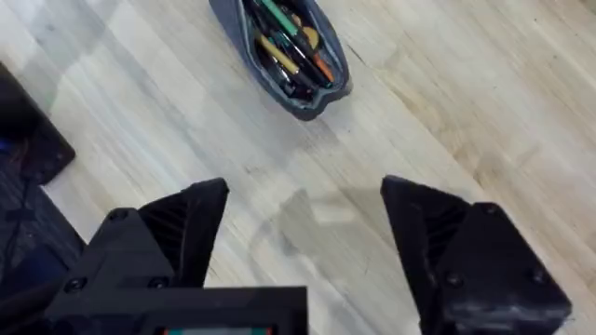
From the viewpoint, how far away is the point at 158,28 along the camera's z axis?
0.471 m

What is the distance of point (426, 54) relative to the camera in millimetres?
438

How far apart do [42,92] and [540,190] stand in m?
0.681

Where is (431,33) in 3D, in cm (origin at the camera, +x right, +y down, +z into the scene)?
(16.7, -16.7, 43.8)

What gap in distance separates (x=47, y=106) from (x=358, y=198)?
1.490 feet

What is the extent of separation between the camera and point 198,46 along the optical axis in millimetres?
466

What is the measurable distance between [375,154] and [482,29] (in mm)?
209

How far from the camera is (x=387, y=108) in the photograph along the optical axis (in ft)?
1.446

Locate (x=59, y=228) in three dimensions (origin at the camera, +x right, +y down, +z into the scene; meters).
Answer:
(-1.014, 0.275, 1.420)

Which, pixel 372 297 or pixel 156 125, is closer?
pixel 372 297

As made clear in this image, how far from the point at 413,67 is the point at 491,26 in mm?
110

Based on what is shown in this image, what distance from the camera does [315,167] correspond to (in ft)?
1.467

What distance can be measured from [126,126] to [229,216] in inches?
7.55

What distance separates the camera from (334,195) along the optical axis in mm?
444

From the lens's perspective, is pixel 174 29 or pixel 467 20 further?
pixel 174 29

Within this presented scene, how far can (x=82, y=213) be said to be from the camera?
0.474 m

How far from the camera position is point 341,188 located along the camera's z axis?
0.444 m

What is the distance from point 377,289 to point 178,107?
0.359 meters

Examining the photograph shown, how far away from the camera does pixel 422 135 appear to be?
0.436 metres

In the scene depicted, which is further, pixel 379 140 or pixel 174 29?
pixel 174 29

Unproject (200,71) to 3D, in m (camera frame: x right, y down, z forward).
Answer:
(-0.138, -0.125, 0.465)
